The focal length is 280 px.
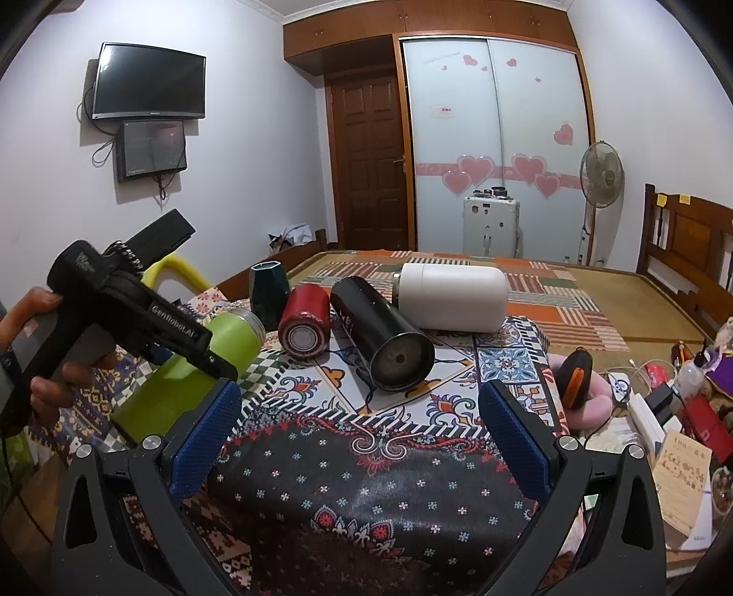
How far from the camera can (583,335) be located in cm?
59.0

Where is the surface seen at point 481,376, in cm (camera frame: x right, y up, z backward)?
(12.5, -7.3, -26.1)

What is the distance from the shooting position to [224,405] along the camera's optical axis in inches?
3.71

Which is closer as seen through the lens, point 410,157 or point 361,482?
point 361,482

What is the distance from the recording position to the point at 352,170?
104.47 inches

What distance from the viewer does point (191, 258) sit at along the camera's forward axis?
4.393 ft

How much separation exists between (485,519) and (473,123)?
2.24 meters

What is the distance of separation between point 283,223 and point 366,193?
98.2cm

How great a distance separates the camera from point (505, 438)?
0.08m

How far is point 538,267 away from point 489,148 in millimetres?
1143

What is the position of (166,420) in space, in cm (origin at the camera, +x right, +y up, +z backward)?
(-13.6, -8.3, -15.5)

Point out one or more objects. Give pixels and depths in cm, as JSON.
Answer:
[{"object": "bed", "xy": [572, 293], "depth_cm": 83.2}, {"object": "patterned cloth", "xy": [366, 481], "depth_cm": 16.6}]

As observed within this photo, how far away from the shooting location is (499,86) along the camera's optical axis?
4.691 ft

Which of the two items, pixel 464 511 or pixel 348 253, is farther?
pixel 348 253

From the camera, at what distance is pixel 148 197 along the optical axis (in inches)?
39.72

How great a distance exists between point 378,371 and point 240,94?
2.08 meters

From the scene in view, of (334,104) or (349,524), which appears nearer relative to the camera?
(349,524)

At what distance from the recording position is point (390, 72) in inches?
81.02
